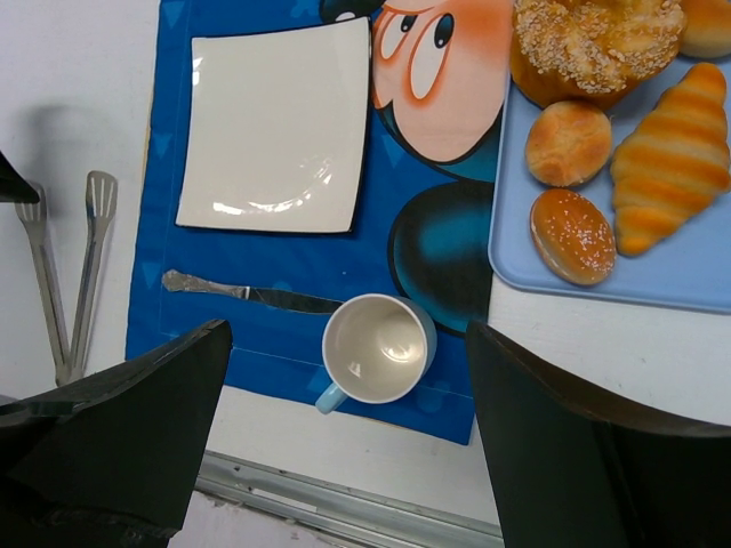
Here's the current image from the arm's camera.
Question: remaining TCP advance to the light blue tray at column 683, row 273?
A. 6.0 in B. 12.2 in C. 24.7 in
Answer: A

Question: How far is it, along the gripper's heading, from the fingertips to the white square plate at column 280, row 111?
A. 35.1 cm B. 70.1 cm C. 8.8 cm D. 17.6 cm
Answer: A

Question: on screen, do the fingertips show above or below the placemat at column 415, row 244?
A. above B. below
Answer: B

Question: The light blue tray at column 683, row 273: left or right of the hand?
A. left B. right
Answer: B

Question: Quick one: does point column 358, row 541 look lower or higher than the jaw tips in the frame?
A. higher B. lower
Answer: B

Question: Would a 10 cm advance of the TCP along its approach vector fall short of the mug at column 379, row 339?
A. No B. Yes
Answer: B

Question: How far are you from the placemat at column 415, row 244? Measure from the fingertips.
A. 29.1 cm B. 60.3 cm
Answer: A

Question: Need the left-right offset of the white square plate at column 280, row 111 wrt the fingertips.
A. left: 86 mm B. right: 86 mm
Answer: A

